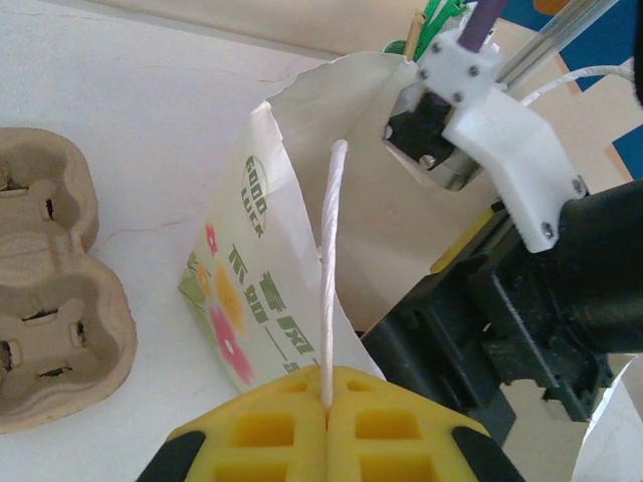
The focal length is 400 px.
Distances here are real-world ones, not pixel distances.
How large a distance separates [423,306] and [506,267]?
0.029 m

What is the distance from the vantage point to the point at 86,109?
41.2 cm

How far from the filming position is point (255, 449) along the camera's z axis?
5.9cm

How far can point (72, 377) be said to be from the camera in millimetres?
265

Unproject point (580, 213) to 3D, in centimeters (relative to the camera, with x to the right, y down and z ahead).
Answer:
(8.6, -0.9, 13.1)

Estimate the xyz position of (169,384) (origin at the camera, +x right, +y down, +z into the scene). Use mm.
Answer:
(-132, 124, 339)

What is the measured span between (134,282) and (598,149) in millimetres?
776

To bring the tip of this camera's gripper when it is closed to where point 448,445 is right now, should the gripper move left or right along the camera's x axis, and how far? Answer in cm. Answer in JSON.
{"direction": "right", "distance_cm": 1.7}

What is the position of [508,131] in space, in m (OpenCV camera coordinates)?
(0.065, -0.038, 0.137)

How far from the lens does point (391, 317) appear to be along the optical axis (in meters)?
0.134

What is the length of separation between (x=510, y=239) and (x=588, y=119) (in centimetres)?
74.6

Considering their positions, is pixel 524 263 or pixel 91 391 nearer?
pixel 524 263

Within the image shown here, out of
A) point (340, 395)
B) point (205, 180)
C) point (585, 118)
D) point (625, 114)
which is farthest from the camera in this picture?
point (585, 118)

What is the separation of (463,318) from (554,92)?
2.676ft

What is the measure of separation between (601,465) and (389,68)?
601 millimetres

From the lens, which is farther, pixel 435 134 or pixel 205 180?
pixel 205 180

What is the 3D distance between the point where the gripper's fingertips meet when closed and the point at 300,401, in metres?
0.021

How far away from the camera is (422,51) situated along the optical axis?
44.3cm

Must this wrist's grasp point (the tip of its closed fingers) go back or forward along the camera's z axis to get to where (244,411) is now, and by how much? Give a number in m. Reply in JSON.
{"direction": "back", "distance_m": 0.023}

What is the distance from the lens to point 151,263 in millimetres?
376

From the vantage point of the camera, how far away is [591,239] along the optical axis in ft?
0.404

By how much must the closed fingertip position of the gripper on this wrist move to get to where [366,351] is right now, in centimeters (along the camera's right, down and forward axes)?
(1.3, 0.3, 4.1)

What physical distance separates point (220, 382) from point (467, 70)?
1.067ft

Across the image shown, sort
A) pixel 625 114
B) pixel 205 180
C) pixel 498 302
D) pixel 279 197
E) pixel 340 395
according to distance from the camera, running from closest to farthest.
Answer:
pixel 340 395 → pixel 498 302 → pixel 279 197 → pixel 205 180 → pixel 625 114

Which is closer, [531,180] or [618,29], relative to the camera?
[531,180]

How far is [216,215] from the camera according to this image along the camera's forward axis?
23.1 centimetres

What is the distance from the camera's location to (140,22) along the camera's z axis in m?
0.492
